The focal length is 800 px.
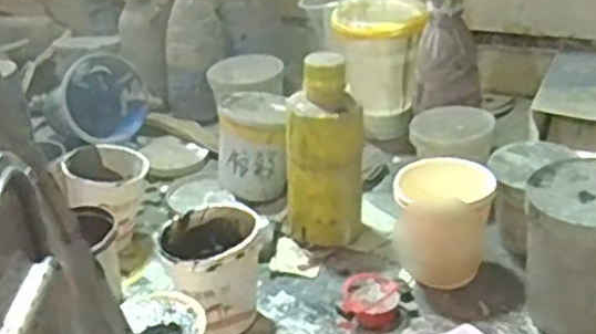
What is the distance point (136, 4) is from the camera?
87.1cm

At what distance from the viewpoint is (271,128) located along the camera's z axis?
712 mm

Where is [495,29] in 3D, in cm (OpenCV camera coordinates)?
(21.0, -14.7, 86.4)

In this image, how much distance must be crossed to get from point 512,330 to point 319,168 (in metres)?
0.185

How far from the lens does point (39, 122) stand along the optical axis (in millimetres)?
897

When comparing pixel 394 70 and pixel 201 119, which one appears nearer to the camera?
pixel 394 70

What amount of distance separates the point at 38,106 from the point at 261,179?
13.44 inches

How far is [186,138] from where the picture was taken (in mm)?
827

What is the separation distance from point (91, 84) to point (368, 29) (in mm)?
316

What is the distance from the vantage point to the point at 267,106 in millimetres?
733

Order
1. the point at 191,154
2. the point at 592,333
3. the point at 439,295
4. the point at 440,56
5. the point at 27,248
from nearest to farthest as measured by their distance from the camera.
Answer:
the point at 27,248 → the point at 592,333 → the point at 439,295 → the point at 440,56 → the point at 191,154

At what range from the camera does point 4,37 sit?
3.365ft

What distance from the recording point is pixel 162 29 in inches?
34.72

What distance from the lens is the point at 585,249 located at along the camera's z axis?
515 millimetres

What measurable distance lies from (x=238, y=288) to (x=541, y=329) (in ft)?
0.704

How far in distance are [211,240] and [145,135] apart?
0.868ft

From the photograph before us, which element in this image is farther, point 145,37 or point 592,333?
point 145,37

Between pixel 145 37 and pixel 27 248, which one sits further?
pixel 145 37

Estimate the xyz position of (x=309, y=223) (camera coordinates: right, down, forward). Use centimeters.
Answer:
(0.9, 4.7, 66.1)

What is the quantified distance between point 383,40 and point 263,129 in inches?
6.12

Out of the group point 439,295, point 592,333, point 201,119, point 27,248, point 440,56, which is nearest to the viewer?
point 27,248

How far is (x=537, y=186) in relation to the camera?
0.551 m

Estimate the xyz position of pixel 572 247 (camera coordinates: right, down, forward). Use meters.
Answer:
(0.172, 0.050, 0.518)
